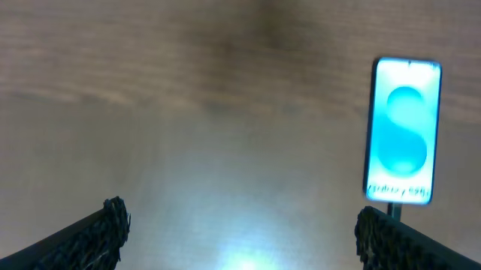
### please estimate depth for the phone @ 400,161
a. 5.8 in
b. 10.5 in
b

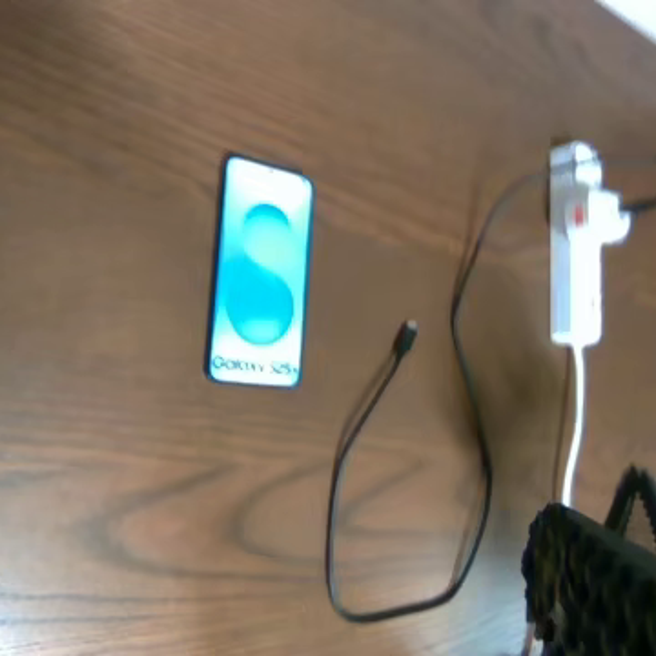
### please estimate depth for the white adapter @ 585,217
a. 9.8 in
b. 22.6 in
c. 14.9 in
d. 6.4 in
b

